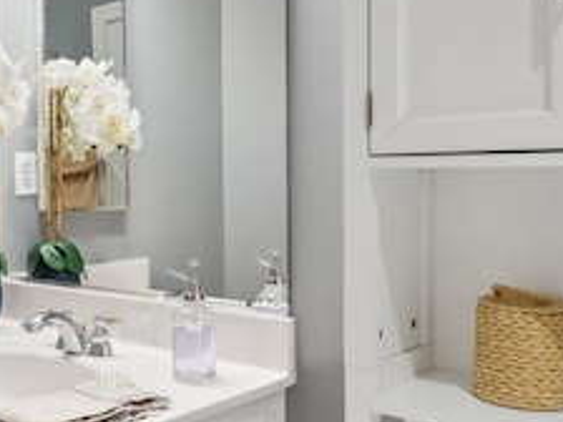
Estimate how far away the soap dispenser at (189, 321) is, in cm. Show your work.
Edge pixels: (191, 260), (195, 383)
True size ≈ 21.4 cm
Size in the image = √((195 - 191)² + (383 - 260)²) = 123 px
Focal length ≈ 770 px
Depth = focal length · true size / size in the image = 770 · 21.4 / 123 = 134.0 cm
